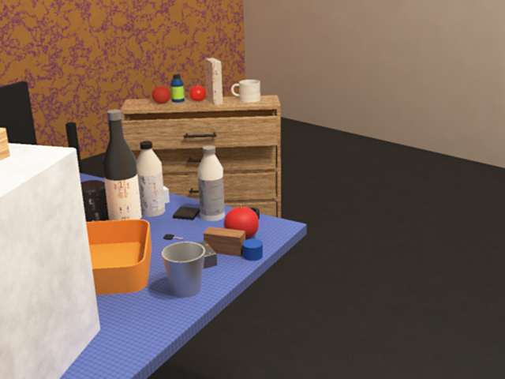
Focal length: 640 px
depth diff the spot at pixel [493, 161] - the bottle at [211, 186] = 2.29 meters
depth diff the spot at pixel [161, 196] - the cylinder at [252, 249] = 0.23 meters
depth diff the spot at pixel [311, 250] - the spot at pixel [145, 184] = 1.31 meters
sensor-to-spot at pixel [327, 275] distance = 2.69 meters
the spot at pixel [72, 337] depth (from camera) = 1.07 meters
range to the spot at pixel [386, 54] = 4.11 meters
real distance the bottle at [211, 186] to the cylinder at [252, 249] = 0.24 meters
